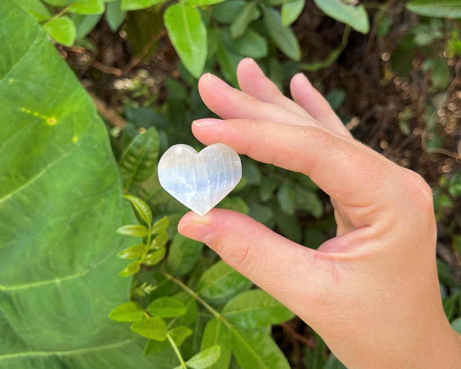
Operator: Find the distance between the heart-shaped stone at column 200, row 175 and the spot at column 184, row 23. Answer in a sentence.
Robot: Measured in 3D, the distance from the heart-shaped stone at column 200, row 175 to the spot at column 184, row 23 is 8.2 centimeters.
Operator: Compute the depth of the heart-shaped stone in camera coordinates. Answer in a sentence.
Robot: The camera's distance to the heart-shaped stone comes out to 22.7 centimeters.
Operator: which of the spot at column 373, row 299 and the spot at column 184, row 23 does the camera see from farther away
Answer in a sentence.
Robot: Between the spot at column 373, row 299 and the spot at column 184, row 23, the greater distance from the camera belongs to the spot at column 184, row 23.
